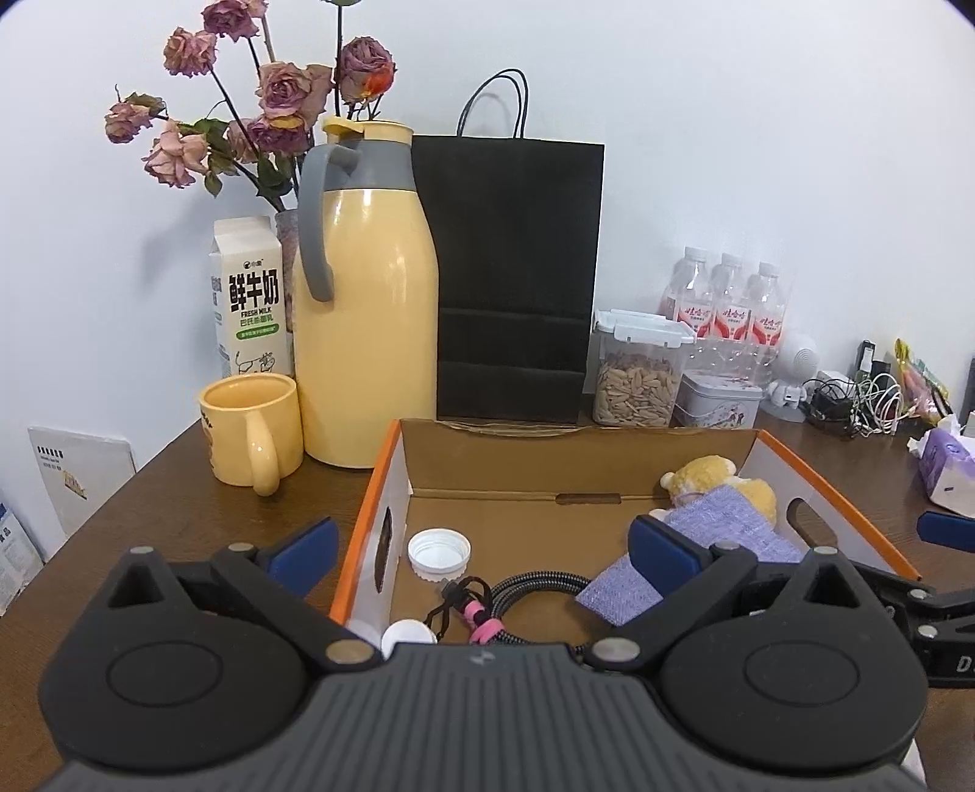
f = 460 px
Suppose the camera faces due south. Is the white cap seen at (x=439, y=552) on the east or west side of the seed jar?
east
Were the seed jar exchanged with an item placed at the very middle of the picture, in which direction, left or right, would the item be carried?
right
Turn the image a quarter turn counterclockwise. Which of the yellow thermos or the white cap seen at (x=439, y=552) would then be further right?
the white cap
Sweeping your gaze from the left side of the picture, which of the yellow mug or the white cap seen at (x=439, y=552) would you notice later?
the white cap
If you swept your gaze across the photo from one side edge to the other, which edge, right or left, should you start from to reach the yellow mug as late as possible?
right
